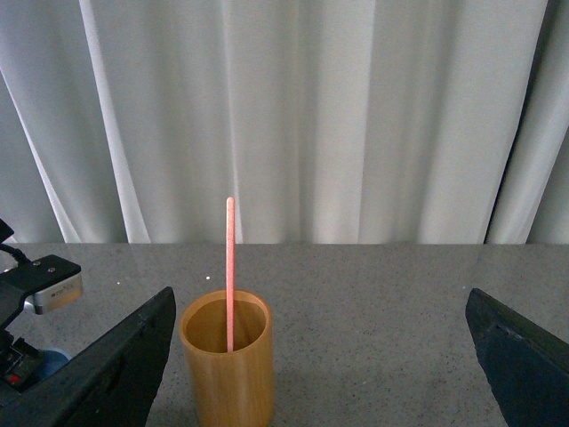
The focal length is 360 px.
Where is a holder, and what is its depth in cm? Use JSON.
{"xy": [227, 359], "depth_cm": 27.7}
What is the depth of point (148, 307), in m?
0.088
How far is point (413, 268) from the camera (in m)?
0.573
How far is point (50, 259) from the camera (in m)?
0.316
